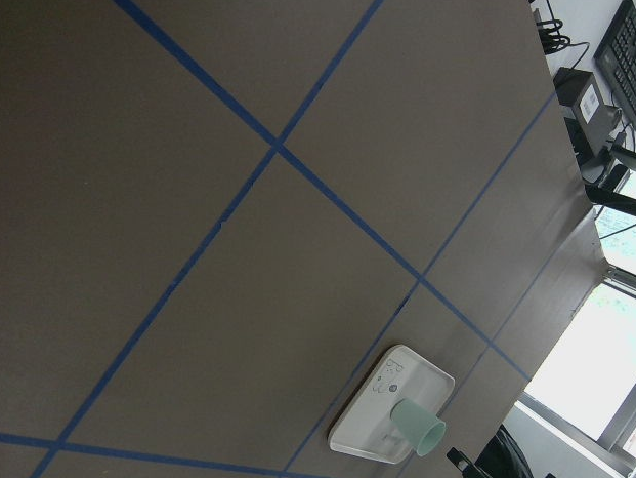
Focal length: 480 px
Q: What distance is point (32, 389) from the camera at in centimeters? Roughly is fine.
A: 46 cm
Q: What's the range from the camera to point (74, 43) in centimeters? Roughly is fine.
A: 37 cm
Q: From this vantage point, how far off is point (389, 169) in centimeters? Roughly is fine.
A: 64 cm
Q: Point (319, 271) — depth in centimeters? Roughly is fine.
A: 64 cm
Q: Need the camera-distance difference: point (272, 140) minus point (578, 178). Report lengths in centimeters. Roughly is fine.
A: -50 cm
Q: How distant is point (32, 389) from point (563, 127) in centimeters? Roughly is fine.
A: 92 cm
